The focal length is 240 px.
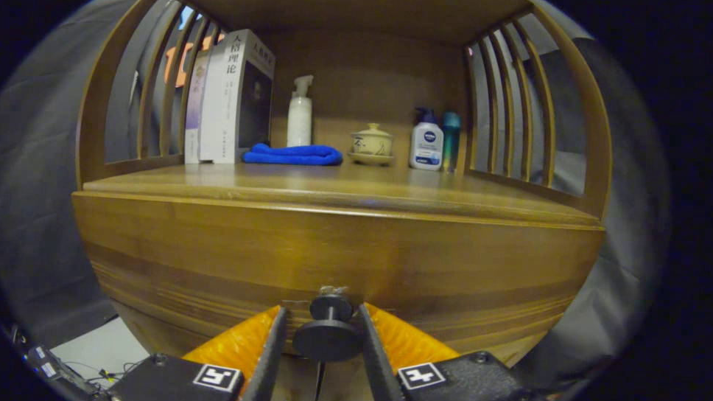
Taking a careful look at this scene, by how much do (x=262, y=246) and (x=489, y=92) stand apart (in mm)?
463

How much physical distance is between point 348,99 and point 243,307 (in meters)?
0.448

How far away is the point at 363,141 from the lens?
386mm

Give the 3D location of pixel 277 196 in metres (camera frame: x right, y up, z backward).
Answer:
(-0.043, 0.003, -0.126)

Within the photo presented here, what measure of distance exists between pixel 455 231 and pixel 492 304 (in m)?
0.085

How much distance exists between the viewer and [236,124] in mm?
295

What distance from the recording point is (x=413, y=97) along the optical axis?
1.452 feet

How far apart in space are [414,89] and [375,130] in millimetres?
162

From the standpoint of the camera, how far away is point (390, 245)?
4.99 inches

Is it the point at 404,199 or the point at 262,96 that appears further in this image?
the point at 262,96

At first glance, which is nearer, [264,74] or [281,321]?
[281,321]

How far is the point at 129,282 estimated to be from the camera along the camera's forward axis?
0.120 meters

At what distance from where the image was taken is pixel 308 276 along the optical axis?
0.418 feet

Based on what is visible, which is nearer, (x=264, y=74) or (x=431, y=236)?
(x=431, y=236)

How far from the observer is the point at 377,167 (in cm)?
37.3

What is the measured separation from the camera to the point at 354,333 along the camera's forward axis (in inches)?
3.94

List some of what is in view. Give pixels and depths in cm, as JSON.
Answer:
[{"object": "knob", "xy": [329, 337], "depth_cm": 9.9}, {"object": "cabinet", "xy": [339, 256], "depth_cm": 12.7}]

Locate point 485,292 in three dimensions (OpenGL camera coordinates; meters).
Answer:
(0.095, -0.071, -0.138)
